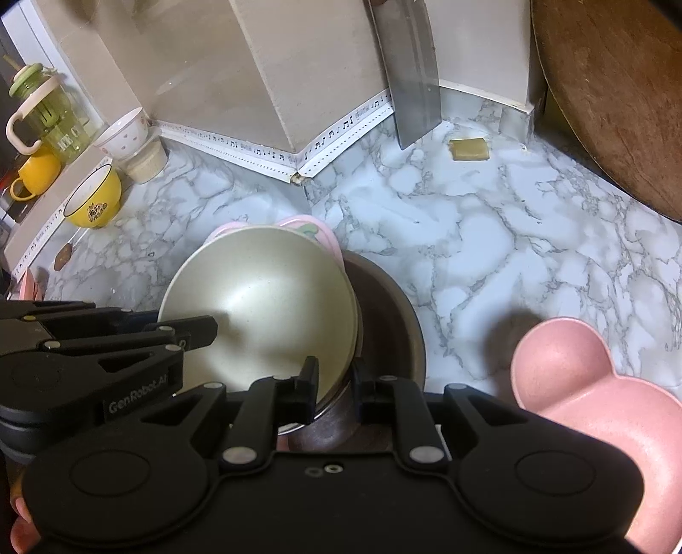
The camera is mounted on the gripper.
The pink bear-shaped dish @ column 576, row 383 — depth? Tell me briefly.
154 mm.

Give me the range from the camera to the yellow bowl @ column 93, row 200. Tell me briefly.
398 mm from the camera.

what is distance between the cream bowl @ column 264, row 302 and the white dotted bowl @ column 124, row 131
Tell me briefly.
roughly 457 mm

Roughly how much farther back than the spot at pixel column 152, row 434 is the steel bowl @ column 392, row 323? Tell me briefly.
143 mm, approximately.

